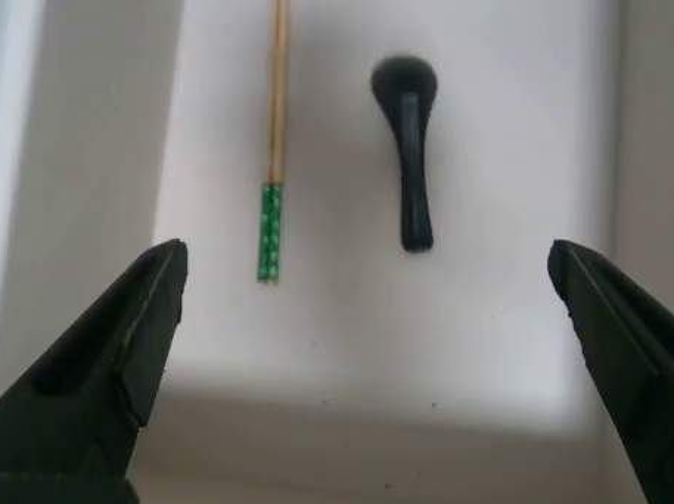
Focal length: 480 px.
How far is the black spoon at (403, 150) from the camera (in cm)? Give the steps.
Real span ≈ 13.6 cm
Edges: (403, 56), (403, 246)
Span in pixels = 246 - 56 = 190 px
Depth = focal length * real span / span in pixels = 480 * 13.6 / 190 = 34.4 cm
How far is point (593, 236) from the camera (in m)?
0.332
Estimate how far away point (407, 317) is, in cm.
34.4
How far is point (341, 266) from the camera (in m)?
0.354
